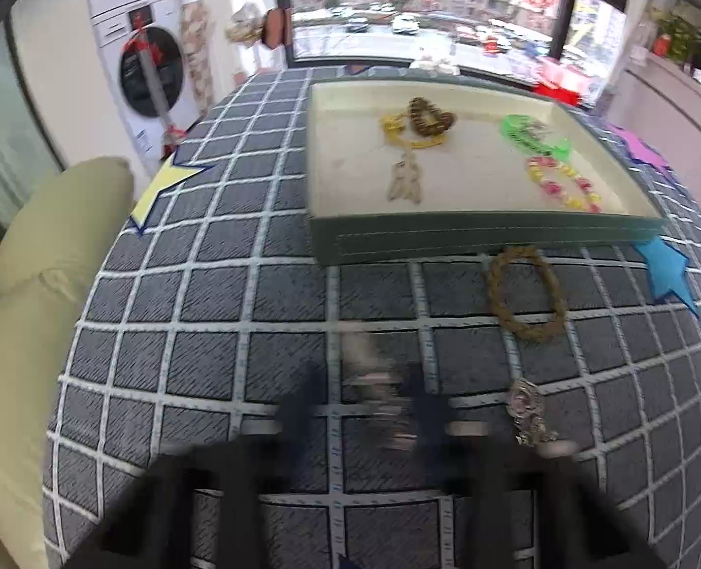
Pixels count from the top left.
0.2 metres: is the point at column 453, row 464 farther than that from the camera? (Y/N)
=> N.
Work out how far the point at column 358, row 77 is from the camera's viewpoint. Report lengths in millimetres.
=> 231 millimetres.
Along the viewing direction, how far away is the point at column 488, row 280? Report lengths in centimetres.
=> 13.7 centimetres.
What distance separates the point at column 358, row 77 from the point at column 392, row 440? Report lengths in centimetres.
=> 28.0 centimetres.
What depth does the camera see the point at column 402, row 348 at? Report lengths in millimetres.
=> 120 millimetres.
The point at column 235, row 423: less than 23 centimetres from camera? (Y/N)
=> Y.
